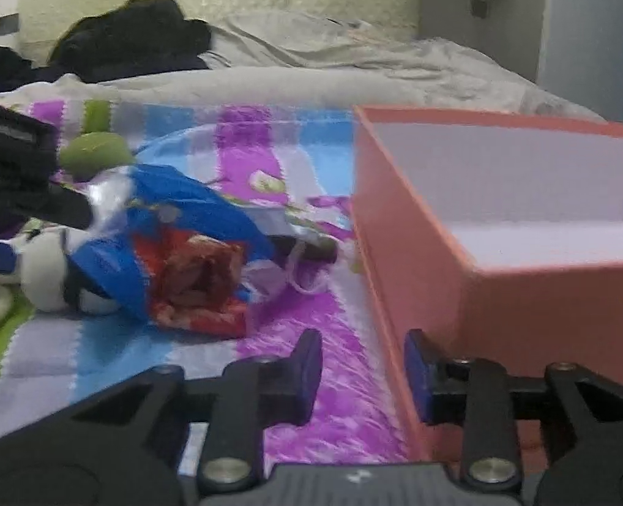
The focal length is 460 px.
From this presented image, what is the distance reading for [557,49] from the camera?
65.78 inches

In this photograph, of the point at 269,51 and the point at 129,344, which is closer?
the point at 129,344

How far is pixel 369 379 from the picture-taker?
0.813 feet

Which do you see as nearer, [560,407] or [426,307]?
[560,407]

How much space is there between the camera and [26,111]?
603 mm

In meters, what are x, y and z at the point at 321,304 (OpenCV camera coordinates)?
(0.007, 0.038, 0.332)

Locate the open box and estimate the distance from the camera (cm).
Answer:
[593, 244], 39.8 cm

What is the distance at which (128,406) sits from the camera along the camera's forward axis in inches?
3.41

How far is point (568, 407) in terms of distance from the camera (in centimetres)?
7.5

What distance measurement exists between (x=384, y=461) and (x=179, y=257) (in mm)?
167

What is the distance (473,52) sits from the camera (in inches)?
48.61

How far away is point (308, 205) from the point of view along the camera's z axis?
1.537 ft

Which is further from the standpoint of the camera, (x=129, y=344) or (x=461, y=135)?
(x=461, y=135)

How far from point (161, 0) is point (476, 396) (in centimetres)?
130.6

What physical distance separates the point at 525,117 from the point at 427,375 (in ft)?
1.253

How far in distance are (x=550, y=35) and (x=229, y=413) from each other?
211.0 centimetres

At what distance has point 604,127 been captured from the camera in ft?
1.314

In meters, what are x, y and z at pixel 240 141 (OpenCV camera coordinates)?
(-0.102, -0.158, 0.630)
